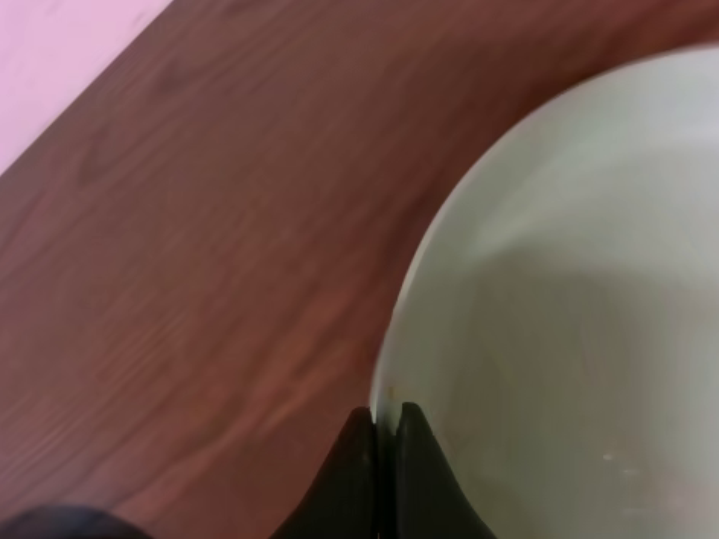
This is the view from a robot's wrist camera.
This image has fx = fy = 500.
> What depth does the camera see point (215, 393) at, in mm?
Roughly 252 millimeters.
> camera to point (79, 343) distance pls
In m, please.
0.314 meters, roughly.
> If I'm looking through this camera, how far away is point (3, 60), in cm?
Approximately 37.8 centimeters.
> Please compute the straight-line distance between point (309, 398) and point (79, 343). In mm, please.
I'd say 177 millimeters.
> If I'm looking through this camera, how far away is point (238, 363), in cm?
Looks like 25.1 centimeters.
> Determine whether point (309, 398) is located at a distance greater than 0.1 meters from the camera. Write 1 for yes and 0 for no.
1
